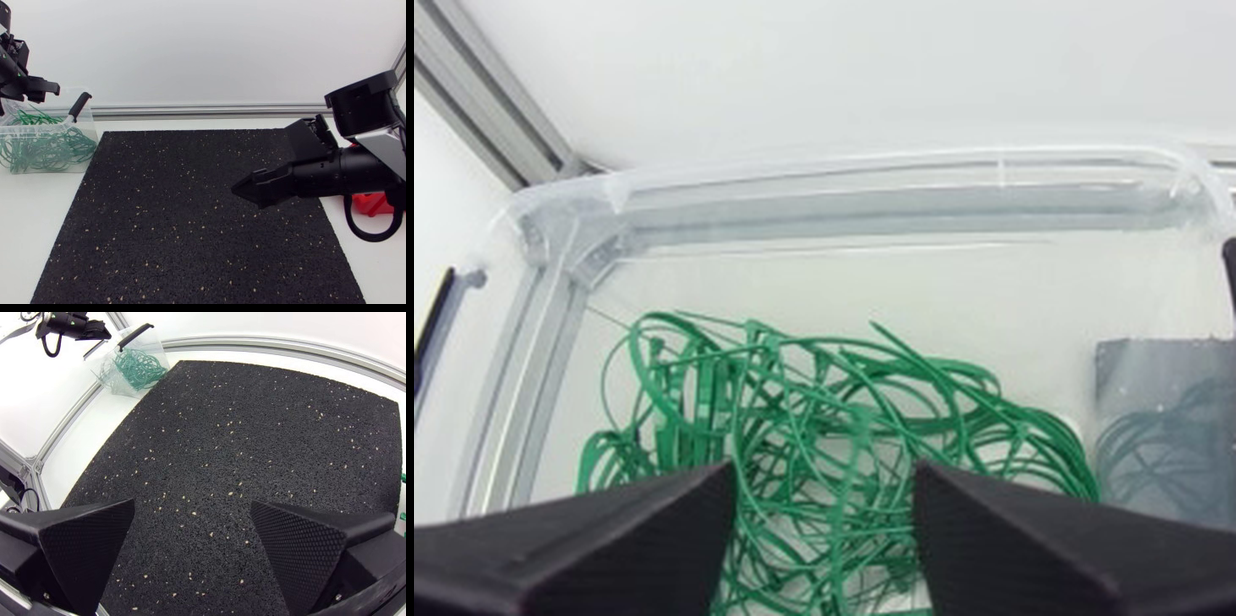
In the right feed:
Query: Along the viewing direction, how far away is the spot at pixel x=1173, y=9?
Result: 25.1 centimetres
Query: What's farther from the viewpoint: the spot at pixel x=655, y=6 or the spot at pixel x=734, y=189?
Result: the spot at pixel x=734, y=189
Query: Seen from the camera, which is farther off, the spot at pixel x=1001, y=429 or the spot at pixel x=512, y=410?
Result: the spot at pixel x=512, y=410
